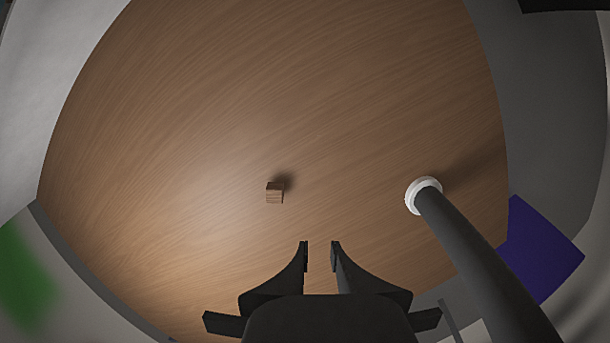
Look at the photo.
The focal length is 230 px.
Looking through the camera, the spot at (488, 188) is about 45.3 cm away.
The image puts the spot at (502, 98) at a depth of 114.7 cm.
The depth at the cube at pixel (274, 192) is 41.3 cm.
